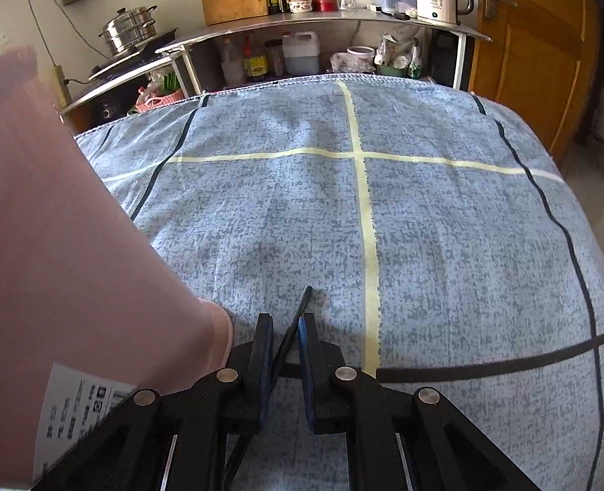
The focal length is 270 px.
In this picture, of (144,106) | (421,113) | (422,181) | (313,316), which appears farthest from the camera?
(144,106)

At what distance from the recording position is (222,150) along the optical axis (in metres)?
0.217

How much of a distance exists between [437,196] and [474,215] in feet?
0.095

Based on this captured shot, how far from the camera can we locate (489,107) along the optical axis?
0.745ft

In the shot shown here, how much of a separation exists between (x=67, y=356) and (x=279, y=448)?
0.092m

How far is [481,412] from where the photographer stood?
0.086 metres

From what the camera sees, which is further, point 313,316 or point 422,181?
point 422,181

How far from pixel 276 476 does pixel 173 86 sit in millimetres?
1183

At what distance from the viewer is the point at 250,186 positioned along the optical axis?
0.185m

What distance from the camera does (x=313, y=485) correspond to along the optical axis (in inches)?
3.12

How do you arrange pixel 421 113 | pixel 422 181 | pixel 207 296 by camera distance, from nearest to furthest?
1. pixel 207 296
2. pixel 422 181
3. pixel 421 113

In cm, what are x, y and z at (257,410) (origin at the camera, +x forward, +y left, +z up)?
(6.5, 1.2, -4.7)

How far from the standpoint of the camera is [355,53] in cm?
96.8

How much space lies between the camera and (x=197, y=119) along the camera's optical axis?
255 mm

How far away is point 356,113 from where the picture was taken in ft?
0.752

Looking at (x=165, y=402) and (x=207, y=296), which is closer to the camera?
(x=165, y=402)

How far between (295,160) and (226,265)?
0.096m

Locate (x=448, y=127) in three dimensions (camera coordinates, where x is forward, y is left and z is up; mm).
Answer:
(211, -141, 112)

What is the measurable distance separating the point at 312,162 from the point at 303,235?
0.222ft

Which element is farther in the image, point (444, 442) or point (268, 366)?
point (268, 366)

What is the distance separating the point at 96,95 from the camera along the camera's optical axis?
2.627 ft

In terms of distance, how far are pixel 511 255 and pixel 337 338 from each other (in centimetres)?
12.0

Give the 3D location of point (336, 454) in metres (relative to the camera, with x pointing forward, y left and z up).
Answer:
(0.087, -0.017, -0.087)
